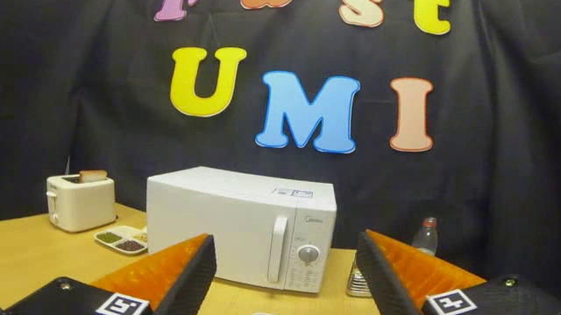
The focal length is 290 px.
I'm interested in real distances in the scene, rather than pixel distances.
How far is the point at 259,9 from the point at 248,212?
93.6 centimetres

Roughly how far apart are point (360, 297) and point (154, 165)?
2.905 ft

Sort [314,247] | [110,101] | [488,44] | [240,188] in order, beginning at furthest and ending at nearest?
1. [110,101]
2. [488,44]
3. [240,188]
4. [314,247]

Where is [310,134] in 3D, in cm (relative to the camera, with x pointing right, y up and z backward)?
(10.2, 8.9, -96.6)

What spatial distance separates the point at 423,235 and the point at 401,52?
0.77 metres

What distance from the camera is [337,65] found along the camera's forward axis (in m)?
0.96

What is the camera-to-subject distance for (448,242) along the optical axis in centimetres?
86.7

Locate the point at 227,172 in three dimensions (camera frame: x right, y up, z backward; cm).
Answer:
(-14.7, -5.1, -78.8)

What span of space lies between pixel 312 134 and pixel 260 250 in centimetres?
54.7

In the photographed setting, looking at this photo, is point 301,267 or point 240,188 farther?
point 240,188

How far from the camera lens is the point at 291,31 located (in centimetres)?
98.5

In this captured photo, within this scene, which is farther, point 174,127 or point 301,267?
point 174,127

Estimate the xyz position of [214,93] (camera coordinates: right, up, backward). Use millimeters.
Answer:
(-247, 269, -1019)

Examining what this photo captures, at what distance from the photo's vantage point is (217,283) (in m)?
0.55

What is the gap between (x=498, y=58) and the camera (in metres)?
0.77

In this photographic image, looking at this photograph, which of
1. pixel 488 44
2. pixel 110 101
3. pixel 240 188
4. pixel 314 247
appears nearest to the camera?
pixel 314 247

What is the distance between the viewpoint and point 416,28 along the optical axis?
3.026 ft

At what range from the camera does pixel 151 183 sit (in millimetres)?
558

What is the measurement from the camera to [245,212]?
528mm

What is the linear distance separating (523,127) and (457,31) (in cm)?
51.5

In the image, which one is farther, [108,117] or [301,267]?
[108,117]

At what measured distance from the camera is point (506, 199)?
2.324 feet

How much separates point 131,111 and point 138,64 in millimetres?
239
